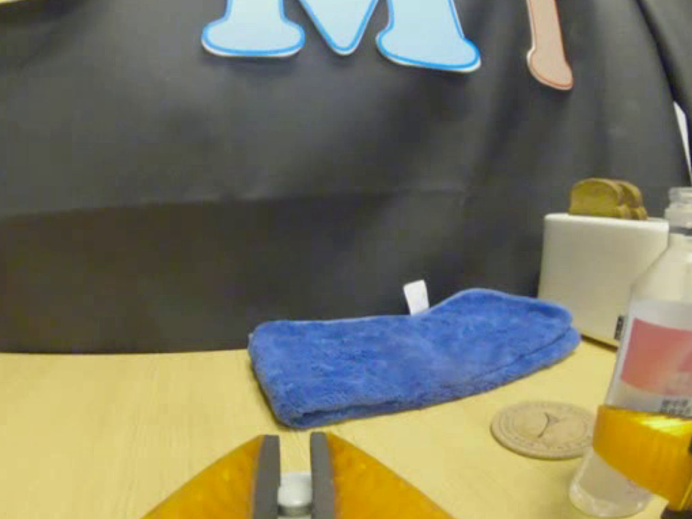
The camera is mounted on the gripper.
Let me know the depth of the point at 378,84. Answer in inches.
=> 20.3 inches
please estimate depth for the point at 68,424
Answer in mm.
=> 281 millimeters
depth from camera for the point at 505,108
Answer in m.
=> 0.584 meters
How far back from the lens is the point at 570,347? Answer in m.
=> 0.458 meters
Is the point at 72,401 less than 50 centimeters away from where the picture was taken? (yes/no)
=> yes
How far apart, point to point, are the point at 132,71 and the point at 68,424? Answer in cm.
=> 42.0 centimeters
